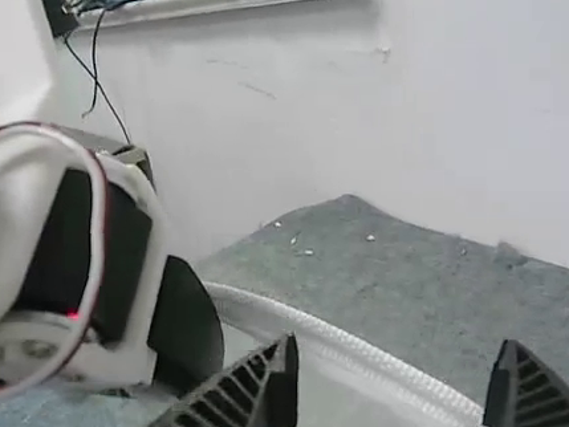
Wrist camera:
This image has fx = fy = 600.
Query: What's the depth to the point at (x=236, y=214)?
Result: 994 millimeters.
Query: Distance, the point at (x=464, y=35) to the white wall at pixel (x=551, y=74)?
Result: 88 millimeters.
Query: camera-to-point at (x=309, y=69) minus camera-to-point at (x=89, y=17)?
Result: -463 millimeters.
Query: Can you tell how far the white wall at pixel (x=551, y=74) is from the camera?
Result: 442 millimeters.
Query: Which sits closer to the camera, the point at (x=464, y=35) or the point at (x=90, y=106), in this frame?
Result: The point at (x=464, y=35).
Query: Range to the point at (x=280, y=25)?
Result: 713 millimeters.
